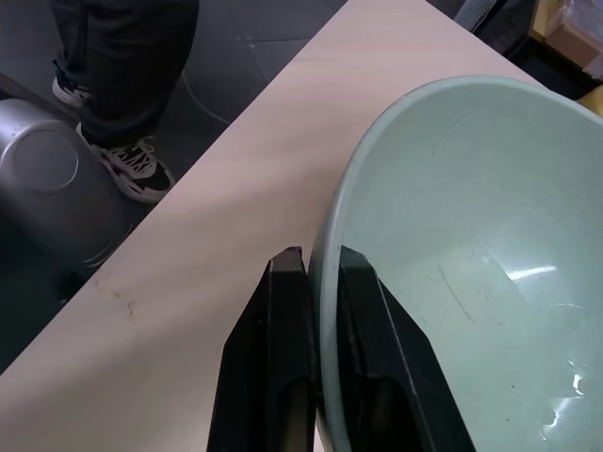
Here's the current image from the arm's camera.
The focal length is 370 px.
**At what distance from the camera does point x=565, y=192 appear?**
5.3 inches

**What's the distance to point x=417, y=247 from the camera position?**
5.2 inches

**Can you measure point x=519, y=315 to point x=499, y=149?**
2.5 inches

**Is point x=372, y=282 further back in the scene than point x=518, y=380? True or false?**
False

**What distance is point x=112, y=345 from the camera at?**
6.8 inches

**What is the distance between the camera and point x=499, y=149?**
5.1 inches

**In three-dimensional space, how far apart are point x=518, y=380 and point x=372, y=282?**
3.9 inches

**What's the z-distance of point x=519, y=315 from the camera?**
5.5 inches

